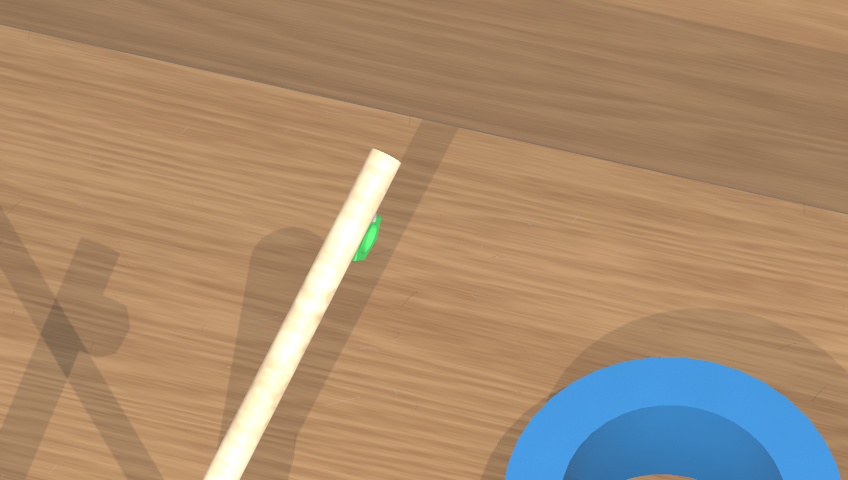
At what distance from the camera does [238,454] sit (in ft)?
2.78

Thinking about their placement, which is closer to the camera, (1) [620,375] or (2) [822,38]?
(1) [620,375]

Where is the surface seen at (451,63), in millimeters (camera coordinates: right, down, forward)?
(13, -84, 1560)

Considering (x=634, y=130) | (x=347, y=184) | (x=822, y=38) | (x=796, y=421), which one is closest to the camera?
(x=796, y=421)

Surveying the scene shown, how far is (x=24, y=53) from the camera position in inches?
49.53

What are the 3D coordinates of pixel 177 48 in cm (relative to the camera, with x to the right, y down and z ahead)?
(-12.1, -9.4, 161.2)

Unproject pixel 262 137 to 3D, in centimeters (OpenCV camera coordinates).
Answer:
(-6.1, -3.9, 123.6)

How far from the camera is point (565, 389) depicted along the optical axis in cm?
111.9

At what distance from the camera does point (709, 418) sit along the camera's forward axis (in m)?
1.12

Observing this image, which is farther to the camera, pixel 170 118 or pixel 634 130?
pixel 634 130

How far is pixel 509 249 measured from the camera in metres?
1.21

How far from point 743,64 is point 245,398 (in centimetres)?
68.7

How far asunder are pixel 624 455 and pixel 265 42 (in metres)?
0.50

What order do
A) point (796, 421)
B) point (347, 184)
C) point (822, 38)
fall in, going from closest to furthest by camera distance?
point (796, 421) < point (347, 184) < point (822, 38)

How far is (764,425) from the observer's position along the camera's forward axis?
3.644 ft

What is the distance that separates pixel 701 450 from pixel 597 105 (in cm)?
44.1

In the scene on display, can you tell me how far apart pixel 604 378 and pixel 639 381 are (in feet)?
0.04

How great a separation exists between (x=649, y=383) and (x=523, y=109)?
0.47 meters

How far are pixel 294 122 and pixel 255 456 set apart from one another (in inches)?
5.72

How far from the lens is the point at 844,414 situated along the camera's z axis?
1.17m

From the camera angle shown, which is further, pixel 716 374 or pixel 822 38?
pixel 822 38

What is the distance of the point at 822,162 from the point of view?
1.54 m

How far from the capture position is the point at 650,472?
3.786ft
